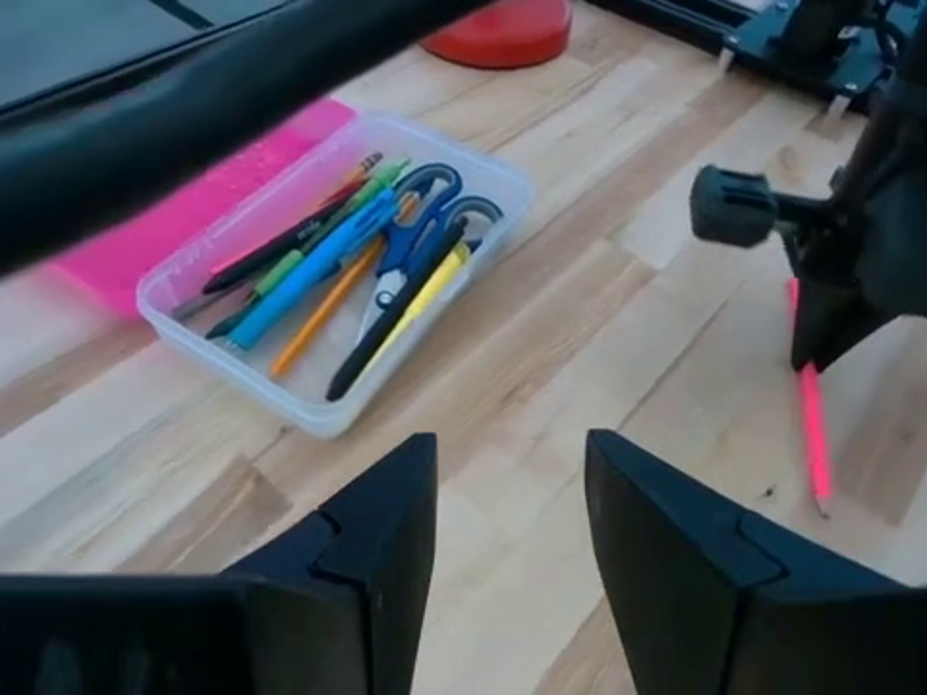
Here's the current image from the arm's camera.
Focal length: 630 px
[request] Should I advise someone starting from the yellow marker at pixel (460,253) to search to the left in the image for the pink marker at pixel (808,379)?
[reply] no
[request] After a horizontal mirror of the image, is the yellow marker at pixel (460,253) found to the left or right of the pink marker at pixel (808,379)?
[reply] right
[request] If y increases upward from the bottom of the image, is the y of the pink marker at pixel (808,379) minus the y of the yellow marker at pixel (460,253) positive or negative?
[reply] negative
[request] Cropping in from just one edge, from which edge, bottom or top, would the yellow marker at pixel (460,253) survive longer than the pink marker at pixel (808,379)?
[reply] bottom
